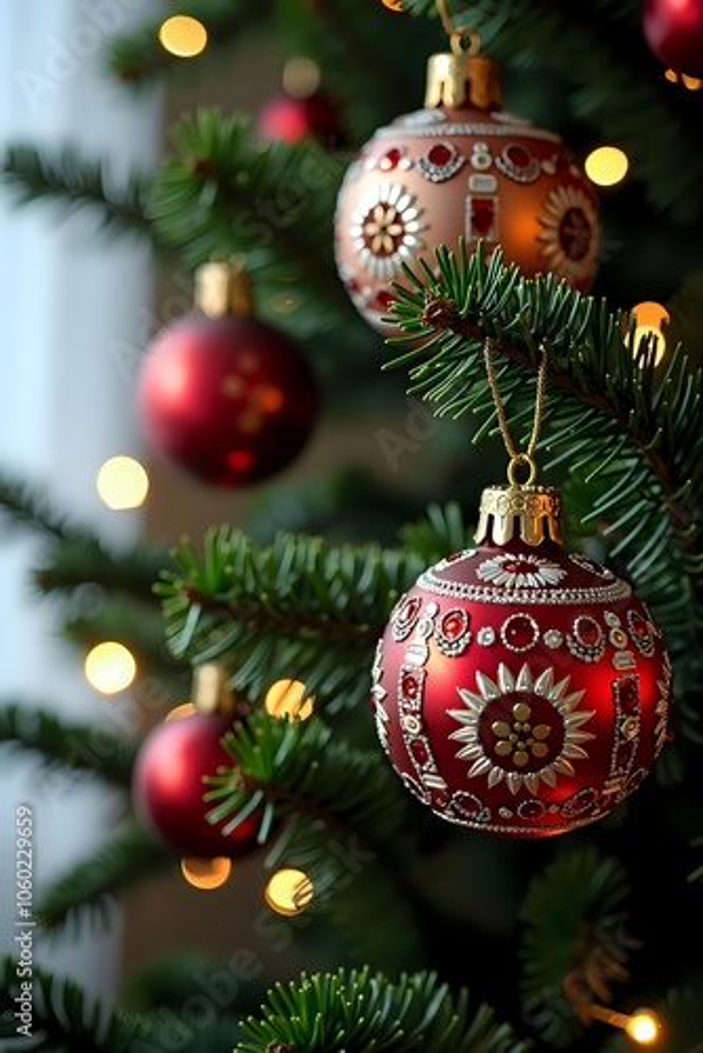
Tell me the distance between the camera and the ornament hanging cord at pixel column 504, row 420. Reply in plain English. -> Maybe 53.9 cm.
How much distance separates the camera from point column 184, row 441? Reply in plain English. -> Approximately 75.8 cm.
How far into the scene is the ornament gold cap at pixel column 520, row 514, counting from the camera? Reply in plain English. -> Estimated at 54.4 cm.
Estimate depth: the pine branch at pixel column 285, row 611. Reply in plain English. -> About 64.4 cm from the camera.
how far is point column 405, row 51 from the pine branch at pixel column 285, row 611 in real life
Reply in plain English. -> It comes to 29.5 cm.
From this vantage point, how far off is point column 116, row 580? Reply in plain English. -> Maybe 87.2 cm.
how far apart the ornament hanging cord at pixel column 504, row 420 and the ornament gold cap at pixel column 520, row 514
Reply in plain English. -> That's roughly 2.6 cm.
